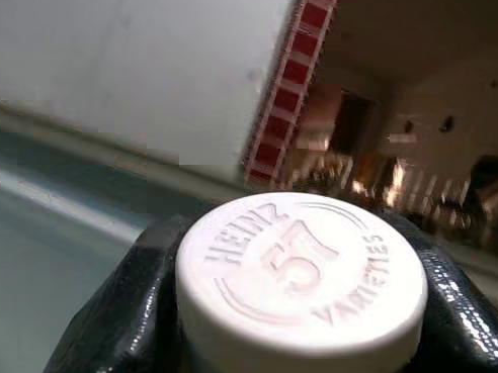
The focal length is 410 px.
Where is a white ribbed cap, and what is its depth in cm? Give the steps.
Position in the image: (301, 291)
Edges: (180, 314), (421, 314)
Apparent span = 421 − 180 = 241 px
Real span ≈ 3.5 cm
Distance = focal length × real span ÷ apparent span = 410 × 3.5 ÷ 241 = 6.0 cm
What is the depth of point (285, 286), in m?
0.060
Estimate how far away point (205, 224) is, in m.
0.070
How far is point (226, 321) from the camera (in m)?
0.055
